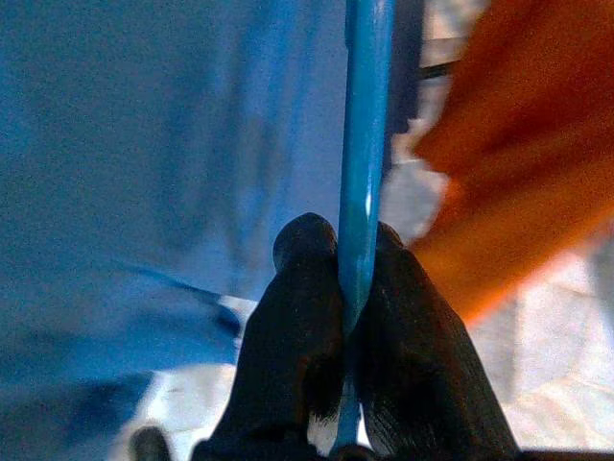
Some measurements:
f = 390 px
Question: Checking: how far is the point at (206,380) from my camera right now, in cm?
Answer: Close to 75 cm.

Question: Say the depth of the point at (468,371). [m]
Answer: I'd estimate 0.06 m.

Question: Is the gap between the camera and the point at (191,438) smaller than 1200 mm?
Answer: Yes

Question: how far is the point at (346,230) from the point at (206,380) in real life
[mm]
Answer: Looks like 768 mm.

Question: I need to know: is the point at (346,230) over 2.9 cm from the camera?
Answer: Yes

